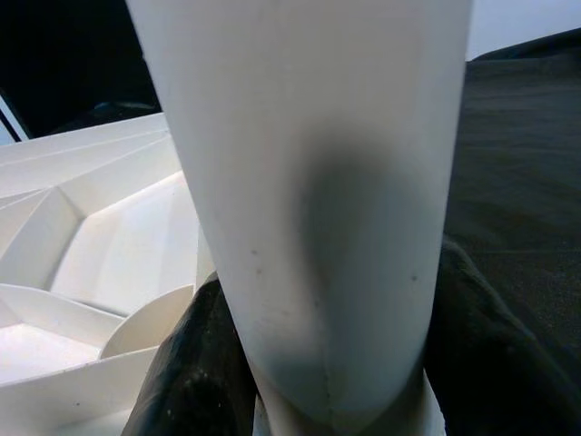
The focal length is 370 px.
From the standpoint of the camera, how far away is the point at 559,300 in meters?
0.245

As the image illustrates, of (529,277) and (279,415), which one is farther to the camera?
(529,277)

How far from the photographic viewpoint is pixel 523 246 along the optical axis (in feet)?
0.964

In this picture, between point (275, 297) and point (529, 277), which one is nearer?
point (275, 297)

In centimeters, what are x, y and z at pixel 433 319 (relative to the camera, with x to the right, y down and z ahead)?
(2.5, 1.9, 6.5)

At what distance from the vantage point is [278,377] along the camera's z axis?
6.1cm

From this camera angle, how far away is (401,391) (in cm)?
6.4

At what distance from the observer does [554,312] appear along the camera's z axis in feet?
0.776

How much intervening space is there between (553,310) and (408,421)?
0.228 meters

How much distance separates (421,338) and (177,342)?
42mm

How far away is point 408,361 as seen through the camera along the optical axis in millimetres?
62

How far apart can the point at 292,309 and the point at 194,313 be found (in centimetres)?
2.3

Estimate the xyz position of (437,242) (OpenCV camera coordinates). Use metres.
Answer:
(0.023, 0.005, 0.057)

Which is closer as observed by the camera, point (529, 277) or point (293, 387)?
point (293, 387)

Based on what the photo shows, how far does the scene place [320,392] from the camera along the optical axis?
0.197 ft

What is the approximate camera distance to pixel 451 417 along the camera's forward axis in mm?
63

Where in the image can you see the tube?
(318,201)

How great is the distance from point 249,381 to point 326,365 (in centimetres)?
1.8
